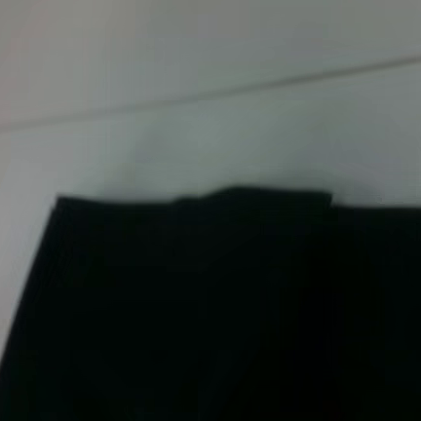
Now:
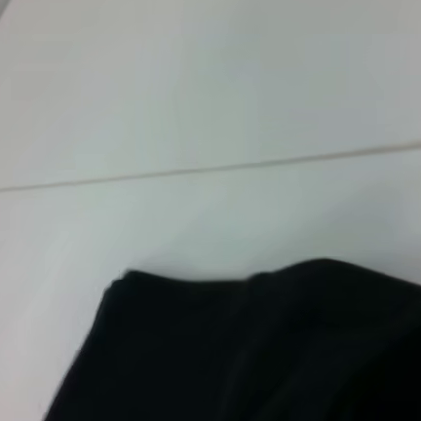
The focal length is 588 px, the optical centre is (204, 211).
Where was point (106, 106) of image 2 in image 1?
[50, 32]
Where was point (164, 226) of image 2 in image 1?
[111, 152]
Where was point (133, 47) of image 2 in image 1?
out of view
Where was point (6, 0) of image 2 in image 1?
out of view
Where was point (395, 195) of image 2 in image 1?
[308, 112]
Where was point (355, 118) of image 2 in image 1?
[276, 38]
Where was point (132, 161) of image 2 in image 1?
[78, 88]
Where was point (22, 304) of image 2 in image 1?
out of view
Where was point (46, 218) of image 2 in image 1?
[4, 149]
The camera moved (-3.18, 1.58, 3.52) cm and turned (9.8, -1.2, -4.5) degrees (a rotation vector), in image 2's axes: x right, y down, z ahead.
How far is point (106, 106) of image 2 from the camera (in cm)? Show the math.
In image 1: (50, 32)
Lens distortion: small
Without the rotation = (50, 32) rotated by (-9.8, 1.2, 4.5) degrees = (79, 128)
Shift in x = 79 - 106 = -27 px
Pixels from centre = 79 - 204 = -125 px
Depth = (focal length × move right - pixels from centre × move ahead) / shift = (588 × (-3.18) - (-125) × 3.52) / (-27) = (-1869.84 - (-440)) / (-27) = -1429.84 / (-27) = 53.0 cm
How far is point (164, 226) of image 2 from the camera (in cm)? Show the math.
In image 1: (111, 152)
Lens distortion: small
Without the rotation = (111, 152) rotated by (-9.8, 1.2, 4.5) degrees = (125, 246)
Shift in x = 125 - 164 = -39 px
Pixels from centre = 125 - 204 = -79 px
Depth = (focal length × move right - pixels from centre × move ahead) / shift = (588 × (-3.18) - (-79) × 3.52) / (-39) = (-1869.84 - (-278.08)) / (-39) = -1591.76 / (-39) = 40.8 cm
